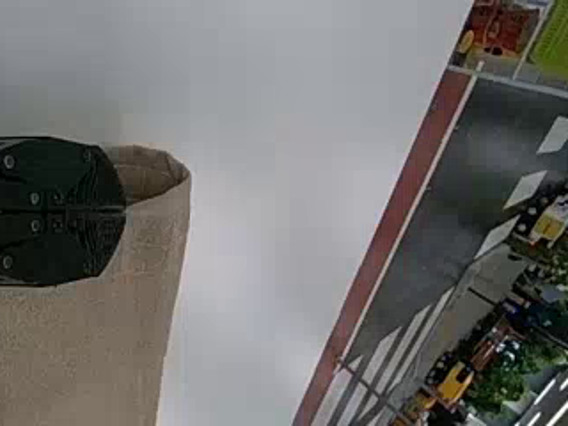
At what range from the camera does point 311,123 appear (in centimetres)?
37.7

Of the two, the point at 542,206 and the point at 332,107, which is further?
the point at 542,206

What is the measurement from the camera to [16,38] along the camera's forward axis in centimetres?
17.8

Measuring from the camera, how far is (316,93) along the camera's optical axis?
0.362 m

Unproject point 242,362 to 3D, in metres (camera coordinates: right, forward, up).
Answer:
(-0.059, 0.527, -0.207)

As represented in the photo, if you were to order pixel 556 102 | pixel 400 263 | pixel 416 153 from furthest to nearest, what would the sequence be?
pixel 556 102 > pixel 400 263 > pixel 416 153

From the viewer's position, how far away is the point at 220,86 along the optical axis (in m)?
0.280

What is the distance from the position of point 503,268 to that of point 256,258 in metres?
8.842

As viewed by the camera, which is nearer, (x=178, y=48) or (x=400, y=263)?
(x=178, y=48)

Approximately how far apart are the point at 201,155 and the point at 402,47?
0.268 meters

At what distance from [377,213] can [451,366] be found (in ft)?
28.246

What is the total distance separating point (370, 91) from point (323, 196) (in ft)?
0.416

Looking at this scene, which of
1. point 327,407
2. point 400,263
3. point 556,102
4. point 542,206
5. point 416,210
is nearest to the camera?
point 416,210

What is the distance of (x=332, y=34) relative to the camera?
1.111ft

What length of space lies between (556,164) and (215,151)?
857.3 centimetres

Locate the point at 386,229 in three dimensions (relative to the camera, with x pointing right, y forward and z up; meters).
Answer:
(0.772, 3.015, -0.129)

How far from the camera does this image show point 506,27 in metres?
1.324

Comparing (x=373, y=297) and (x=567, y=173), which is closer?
(x=373, y=297)

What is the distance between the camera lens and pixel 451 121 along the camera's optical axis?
2.845 meters

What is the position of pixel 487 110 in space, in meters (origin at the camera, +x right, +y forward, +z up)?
(1.665, 3.285, 0.843)

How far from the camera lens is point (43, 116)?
203mm

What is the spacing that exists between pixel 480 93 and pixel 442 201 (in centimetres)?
101.0

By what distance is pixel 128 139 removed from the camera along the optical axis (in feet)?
0.810
